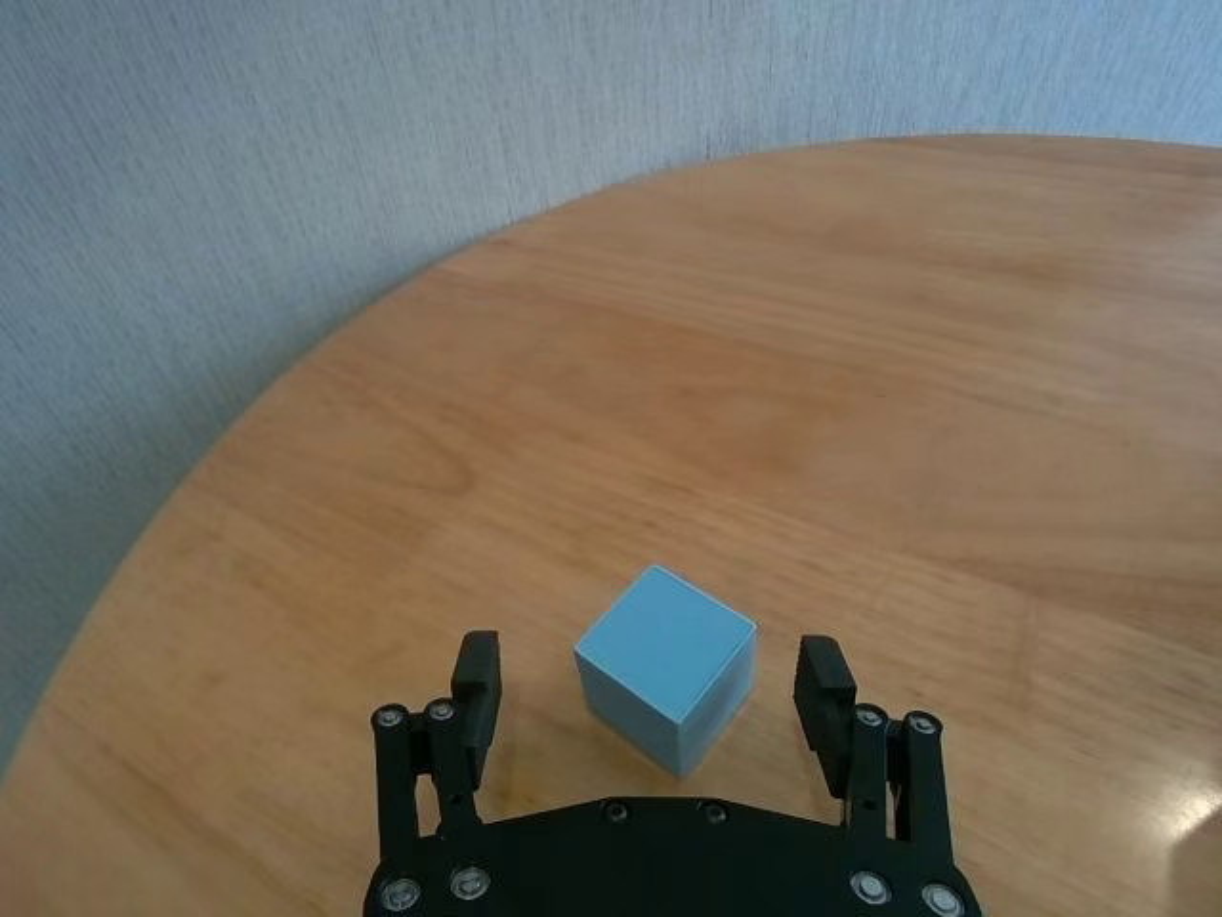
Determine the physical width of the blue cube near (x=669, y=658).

4.1 cm.

